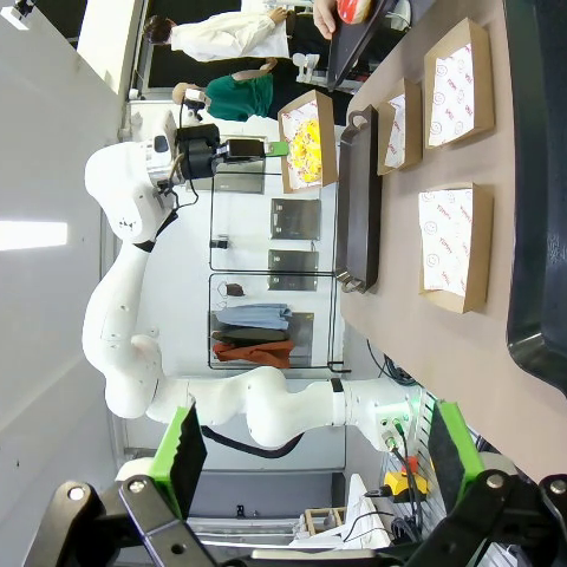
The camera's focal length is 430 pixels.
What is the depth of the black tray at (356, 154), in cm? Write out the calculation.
Real span ≈ 39.5 cm
Opposite edges: (355, 289), (362, 110)
Span in the image = sqrt((362 - 355)^2 + (289 - 110)^2) = 179 px
Distance from the camera = focal length * real span / span in the image = 430 * 39.5 / 179 = 94.9 cm
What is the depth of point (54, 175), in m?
2.689
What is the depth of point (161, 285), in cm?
415.1
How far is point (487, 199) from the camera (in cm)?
43.1
